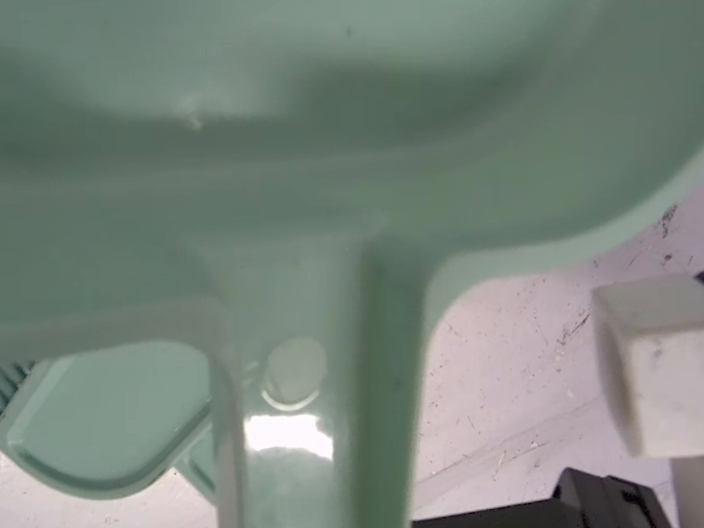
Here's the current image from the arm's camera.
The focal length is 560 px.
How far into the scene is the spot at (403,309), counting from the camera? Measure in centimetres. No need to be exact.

7

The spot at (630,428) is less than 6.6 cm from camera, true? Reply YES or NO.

NO

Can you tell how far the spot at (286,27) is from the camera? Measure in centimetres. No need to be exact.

8

